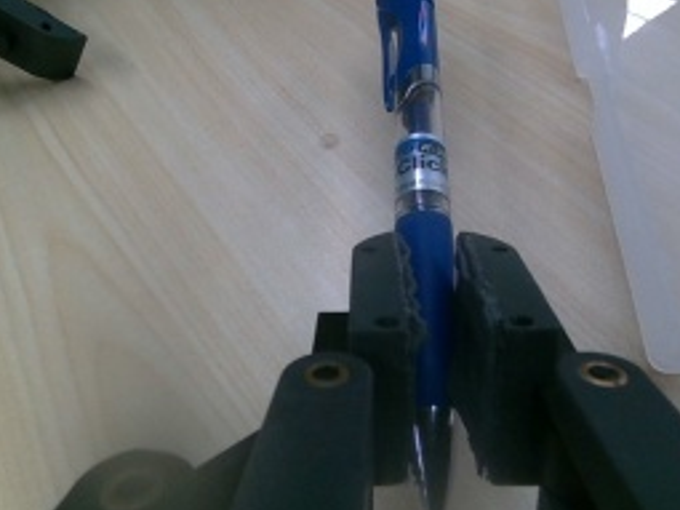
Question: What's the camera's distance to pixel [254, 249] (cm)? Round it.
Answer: 15

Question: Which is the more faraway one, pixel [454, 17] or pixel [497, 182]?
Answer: pixel [454, 17]

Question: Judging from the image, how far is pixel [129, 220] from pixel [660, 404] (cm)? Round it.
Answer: 14

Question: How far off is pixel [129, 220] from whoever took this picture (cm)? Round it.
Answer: 17

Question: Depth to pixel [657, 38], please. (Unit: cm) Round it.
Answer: 18

